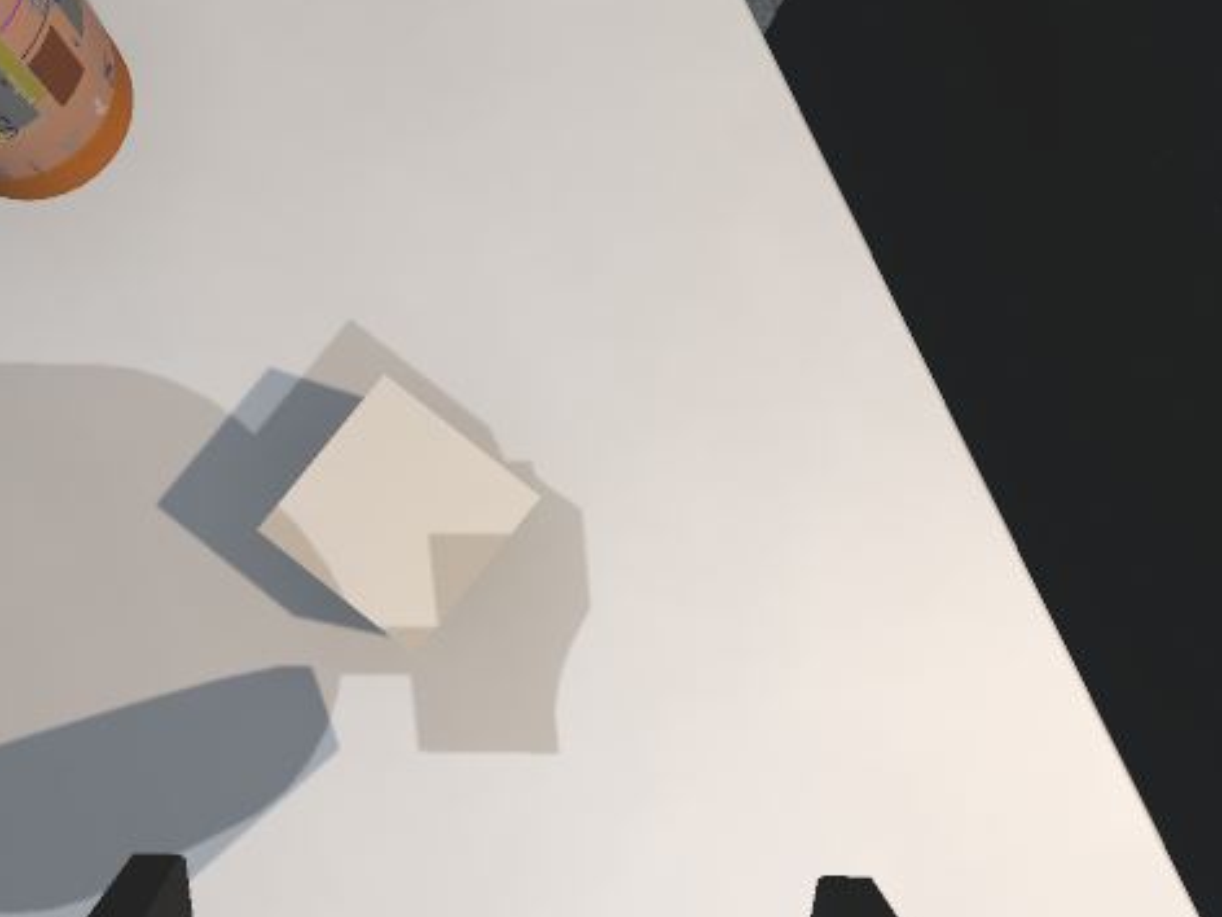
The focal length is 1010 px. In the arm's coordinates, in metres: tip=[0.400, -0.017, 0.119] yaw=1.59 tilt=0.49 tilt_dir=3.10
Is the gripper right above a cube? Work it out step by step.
Cube: pixel (399, 514)
Where the gripper would land: (487, 761)
Gap right in the image ≈ -0.022 m
Gap up in the image ≈ 0.061 m
Image right, in the arm's axes = (cos(yaw), sin(yaw)) = (cos(1.59), sin(1.59)) = (-0.019, 1.000)
Image up, in the arm's axes = (-sin(yaw), cos(yaw)) = (-1.000, -0.019)
Move = gap right × image right + gap up × image up = -0.022 × (-0.019, 1.000) + 0.061 × (-1.000, -0.019) = (-0.061, -0.023) m
Target = tip + move = (0.400, -0.017) + (-0.061, -0.023) = (0.339, -0.040) m
Distance to move = √((-0.061)² + (-0.023)²) = 0.065 m
Lined up (within 0.02 m)? 0.065 ≥ 0.02, so no
